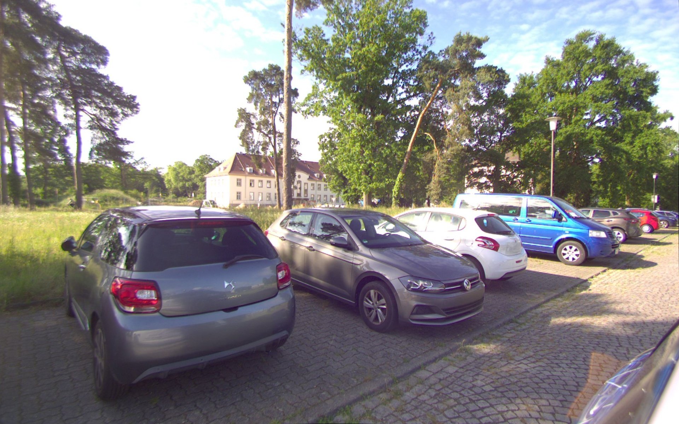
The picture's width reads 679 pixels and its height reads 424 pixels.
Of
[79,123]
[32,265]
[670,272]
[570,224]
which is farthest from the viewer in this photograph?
[79,123]

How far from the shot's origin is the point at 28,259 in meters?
6.19

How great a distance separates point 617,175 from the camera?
157 feet

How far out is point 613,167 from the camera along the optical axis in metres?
47.7

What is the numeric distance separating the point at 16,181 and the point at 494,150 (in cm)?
5376

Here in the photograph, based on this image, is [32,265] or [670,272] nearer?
[32,265]

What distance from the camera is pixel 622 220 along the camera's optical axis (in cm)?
1602

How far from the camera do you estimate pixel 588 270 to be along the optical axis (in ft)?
28.6

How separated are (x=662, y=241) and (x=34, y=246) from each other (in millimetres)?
24052

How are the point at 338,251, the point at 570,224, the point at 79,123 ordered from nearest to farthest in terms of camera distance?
the point at 338,251, the point at 570,224, the point at 79,123

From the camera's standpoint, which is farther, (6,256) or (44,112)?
(44,112)

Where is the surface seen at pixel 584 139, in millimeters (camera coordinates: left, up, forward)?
(-33550, 8903, 47219)

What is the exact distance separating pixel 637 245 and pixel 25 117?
51874 millimetres

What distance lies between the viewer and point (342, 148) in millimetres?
44385

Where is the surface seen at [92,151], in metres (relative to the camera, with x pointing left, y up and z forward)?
(27.33, 6.09, 39.48)

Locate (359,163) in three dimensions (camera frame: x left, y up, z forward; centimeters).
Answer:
(-295, 517, 4275)

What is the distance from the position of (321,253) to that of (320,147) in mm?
65360

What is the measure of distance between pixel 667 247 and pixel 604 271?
8.25 m

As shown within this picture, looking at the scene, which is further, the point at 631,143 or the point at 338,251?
the point at 631,143

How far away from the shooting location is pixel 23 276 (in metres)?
5.30

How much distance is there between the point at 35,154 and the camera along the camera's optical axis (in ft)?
136

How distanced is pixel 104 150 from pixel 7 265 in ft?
136

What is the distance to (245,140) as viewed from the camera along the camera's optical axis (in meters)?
51.2
